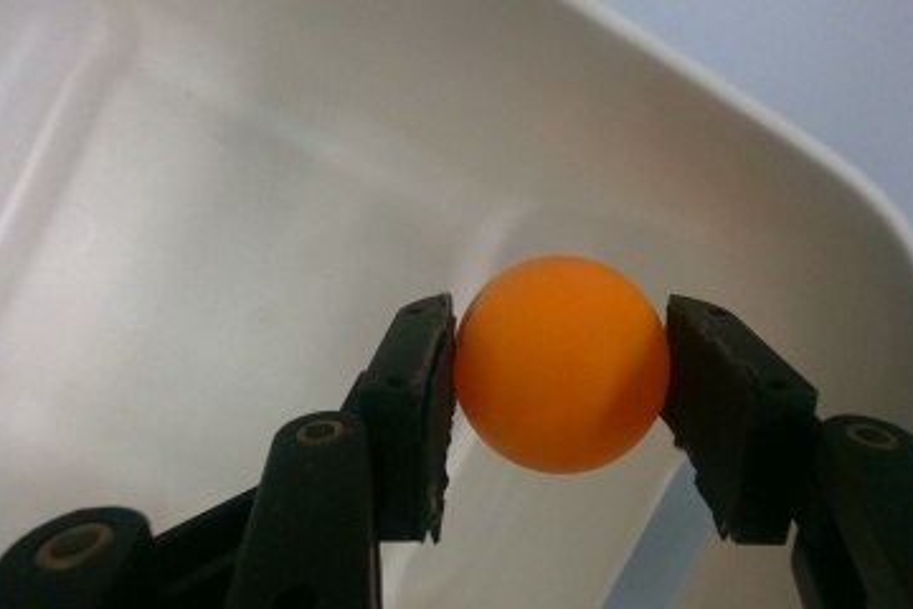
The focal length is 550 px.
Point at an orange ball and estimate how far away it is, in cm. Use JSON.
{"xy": [561, 348], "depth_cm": 8.0}
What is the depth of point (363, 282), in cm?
21.1
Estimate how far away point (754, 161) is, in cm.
22.4
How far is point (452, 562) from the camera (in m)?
0.225
